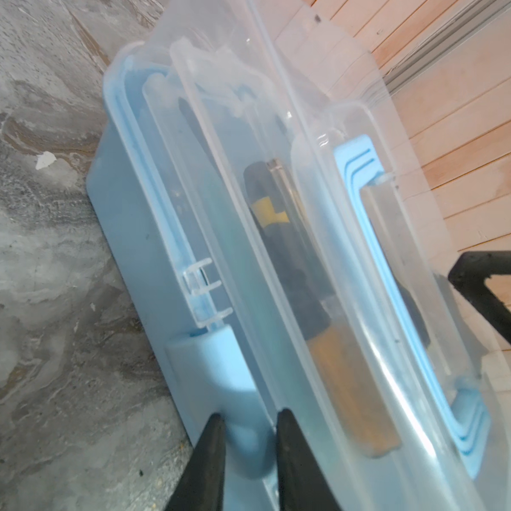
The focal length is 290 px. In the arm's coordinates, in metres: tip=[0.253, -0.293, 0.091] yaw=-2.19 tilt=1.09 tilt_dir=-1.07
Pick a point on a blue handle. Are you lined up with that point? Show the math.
Blue handle: at (367, 177)
Spot straight below the gripper: (248, 429)
Offset right in the picture ~ 0.018 m
Offset up in the picture ~ 0.078 m
Picture right, in the arm's axes = (cos(yaw), sin(yaw)) = (cos(-2.19), sin(-2.19)) = (-0.580, -0.814)
Picture up, in the arm's axes = (-sin(yaw), cos(yaw)) = (0.814, -0.580)
Move = offset right * picture right + offset up * picture up = 0.018 * (-0.580, -0.814) + 0.078 * (0.814, -0.580) = (0.053, -0.060) m
New position = tip + move = (0.253, -0.293) + (0.053, -0.060) = (0.306, -0.353) m
Length of the move = sqrt(0.053**2 + (-0.060)**2) = 0.080 m
Lined up (within 0.02 m)? 0.080 >= 0.02, so no
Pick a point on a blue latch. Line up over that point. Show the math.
Blue latch: at (230, 367)
Spot straight below the gripper: (248, 429)
Offset right in the picture ~ -0.008 m
Offset up in the picture ~ 0.018 m
Picture right, in the arm's axes = (cos(yaw), sin(yaw)) = (cos(-2.19), sin(-2.19)) = (-0.580, -0.814)
Picture up, in the arm's axes = (-sin(yaw), cos(yaw)) = (0.814, -0.580)
Move = offset right * picture right + offset up * picture up = -0.008 * (-0.580, -0.814) + 0.018 * (0.814, -0.580) = (0.019, -0.004) m
New position = tip + move = (0.253, -0.293) + (0.019, -0.004) = (0.272, -0.297) m
Length of the move = sqrt(0.019**2 + (-0.004)**2) = 0.019 m
Lined up to begin with (within 0.02 m)? 0.019 < 0.02, so yes
